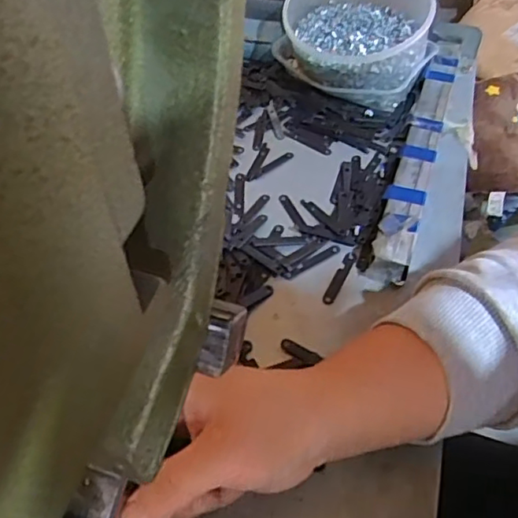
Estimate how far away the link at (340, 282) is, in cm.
44.8
